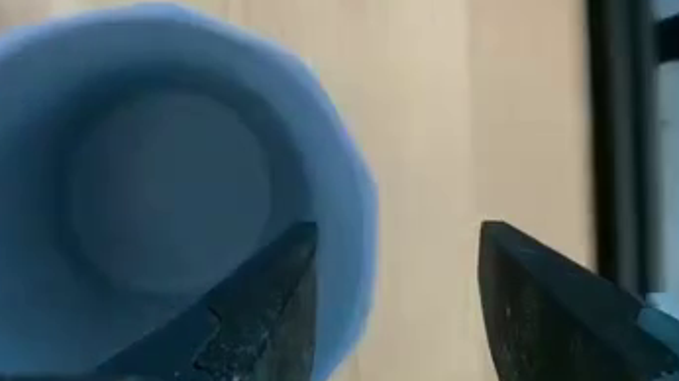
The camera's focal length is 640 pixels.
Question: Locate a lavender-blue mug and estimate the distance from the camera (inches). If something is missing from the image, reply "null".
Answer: column 128, row 199, 8.1 inches

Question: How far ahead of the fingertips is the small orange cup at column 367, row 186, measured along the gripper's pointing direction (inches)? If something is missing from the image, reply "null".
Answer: null

